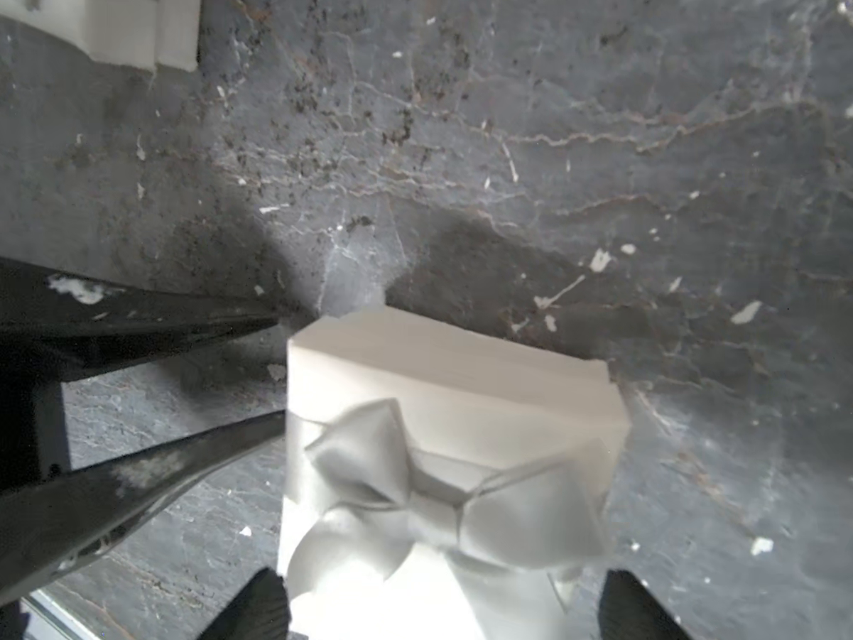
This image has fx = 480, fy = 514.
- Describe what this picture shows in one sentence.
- A white box tied with a pale satin bow sits on a dark grey marbled surface, with black gripper tips at the bottom and worn black pieces on the left.
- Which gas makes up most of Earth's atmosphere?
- Nitrogen
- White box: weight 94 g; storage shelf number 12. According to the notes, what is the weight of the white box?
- 94 g
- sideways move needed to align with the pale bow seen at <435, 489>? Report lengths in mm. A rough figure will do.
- Left: 8 millimeters
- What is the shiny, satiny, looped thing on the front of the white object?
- A ribbon bow
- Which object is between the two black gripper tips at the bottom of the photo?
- A white box with a bow
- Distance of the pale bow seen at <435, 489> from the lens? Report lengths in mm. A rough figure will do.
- 101 millimeters
